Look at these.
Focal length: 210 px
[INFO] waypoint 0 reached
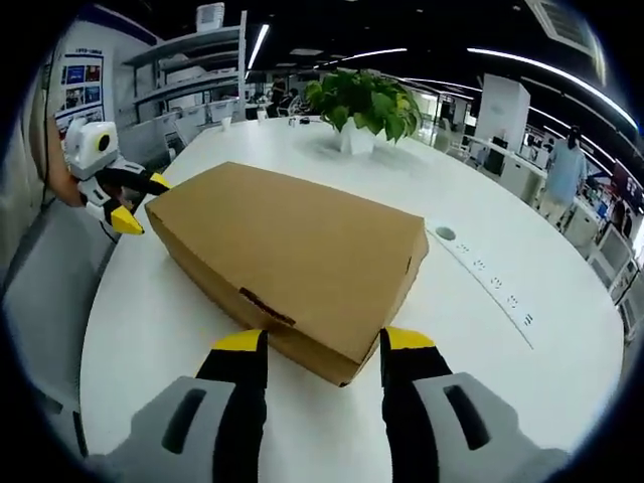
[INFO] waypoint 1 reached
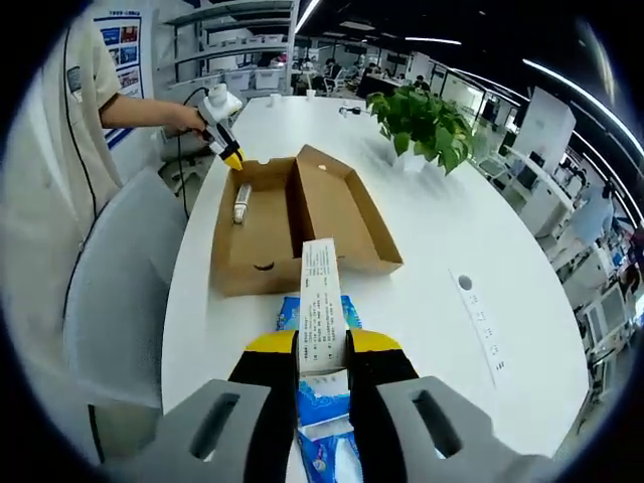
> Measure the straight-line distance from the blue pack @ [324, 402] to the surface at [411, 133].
64.5cm.
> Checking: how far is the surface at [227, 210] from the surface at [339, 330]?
34.7cm.
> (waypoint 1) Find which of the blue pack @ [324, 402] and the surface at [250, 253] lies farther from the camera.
The surface at [250, 253].
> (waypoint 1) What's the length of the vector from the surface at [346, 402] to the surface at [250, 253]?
29.7cm.
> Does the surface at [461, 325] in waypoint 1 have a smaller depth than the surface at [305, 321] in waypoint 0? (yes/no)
No.
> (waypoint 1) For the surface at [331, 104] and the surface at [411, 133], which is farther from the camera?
The surface at [331, 104].
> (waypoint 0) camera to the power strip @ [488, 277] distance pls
24.5cm.
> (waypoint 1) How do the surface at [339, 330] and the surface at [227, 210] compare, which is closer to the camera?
The surface at [339, 330].
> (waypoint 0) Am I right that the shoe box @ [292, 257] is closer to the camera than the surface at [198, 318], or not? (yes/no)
Yes.
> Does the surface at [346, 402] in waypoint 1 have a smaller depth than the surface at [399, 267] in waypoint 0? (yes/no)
No.
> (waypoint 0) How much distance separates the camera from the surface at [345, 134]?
60.7cm.
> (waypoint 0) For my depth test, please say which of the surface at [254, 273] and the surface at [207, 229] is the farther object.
The surface at [207, 229].
